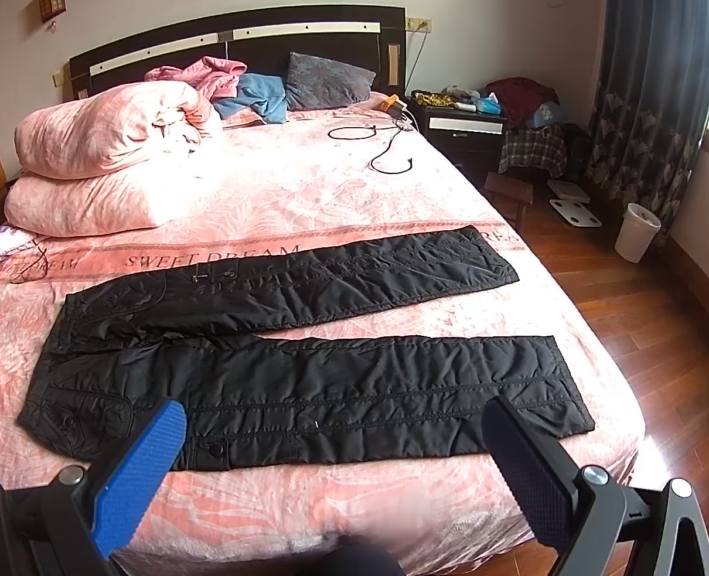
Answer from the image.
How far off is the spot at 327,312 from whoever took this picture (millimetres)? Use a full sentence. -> Seen from the camera, the spot at 327,312 lies at a depth of 601 mm.
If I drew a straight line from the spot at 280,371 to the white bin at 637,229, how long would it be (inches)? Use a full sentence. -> The direct distance between the spot at 280,371 and the white bin at 637,229 works out to 77.3 in.
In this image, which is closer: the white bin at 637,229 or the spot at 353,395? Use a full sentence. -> Out of the white bin at 637,229 and the spot at 353,395, closest to the camera is the spot at 353,395.
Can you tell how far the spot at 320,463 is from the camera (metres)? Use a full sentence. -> From the viewpoint of this photo, the spot at 320,463 is 0.408 m away.
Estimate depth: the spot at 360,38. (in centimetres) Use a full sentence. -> In this image, the depth of the spot at 360,38 is roughly 163.3 cm.
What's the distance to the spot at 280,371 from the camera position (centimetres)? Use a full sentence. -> Along the camera's viewing axis, the spot at 280,371 is 51.3 cm out.
